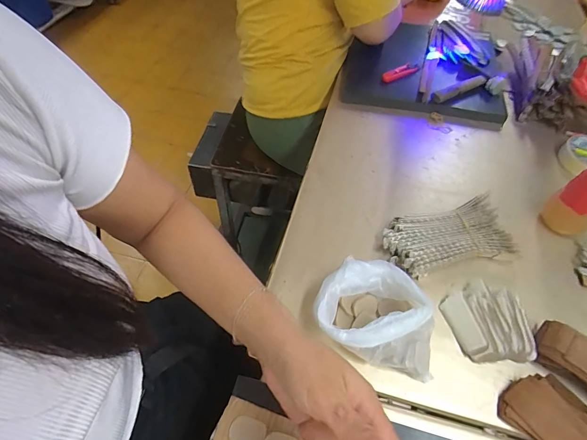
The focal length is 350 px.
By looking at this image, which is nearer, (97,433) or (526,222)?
(97,433)

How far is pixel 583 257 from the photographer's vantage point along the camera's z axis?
1.531ft

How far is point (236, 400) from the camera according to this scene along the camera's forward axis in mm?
351

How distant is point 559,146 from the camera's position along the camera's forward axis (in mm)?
605

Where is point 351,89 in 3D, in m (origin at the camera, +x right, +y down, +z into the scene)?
(0.113, -0.252, 0.671)

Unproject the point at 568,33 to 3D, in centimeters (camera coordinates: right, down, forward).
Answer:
(65.0, -44.0, 82.1)

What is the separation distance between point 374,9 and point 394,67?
109 mm

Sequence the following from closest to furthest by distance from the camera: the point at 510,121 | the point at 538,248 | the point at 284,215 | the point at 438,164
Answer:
the point at 538,248 → the point at 438,164 → the point at 510,121 → the point at 284,215

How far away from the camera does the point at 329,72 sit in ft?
2.409

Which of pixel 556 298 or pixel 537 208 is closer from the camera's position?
pixel 556 298

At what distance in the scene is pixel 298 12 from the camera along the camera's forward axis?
0.646m

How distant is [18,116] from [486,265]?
0.506m

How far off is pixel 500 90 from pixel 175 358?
71.7 centimetres

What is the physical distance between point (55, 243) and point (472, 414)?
420 millimetres

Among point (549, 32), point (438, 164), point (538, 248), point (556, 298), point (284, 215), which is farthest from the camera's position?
point (284, 215)

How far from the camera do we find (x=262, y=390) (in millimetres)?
362

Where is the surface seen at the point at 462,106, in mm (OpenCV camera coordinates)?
(314, -210, 645)

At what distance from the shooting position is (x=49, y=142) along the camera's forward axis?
0.197m

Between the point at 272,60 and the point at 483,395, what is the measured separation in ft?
2.110

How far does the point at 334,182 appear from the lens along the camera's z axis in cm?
55.9

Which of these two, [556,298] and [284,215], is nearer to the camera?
[556,298]

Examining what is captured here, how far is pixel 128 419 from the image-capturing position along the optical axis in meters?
0.332

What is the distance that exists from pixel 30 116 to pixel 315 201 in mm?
398
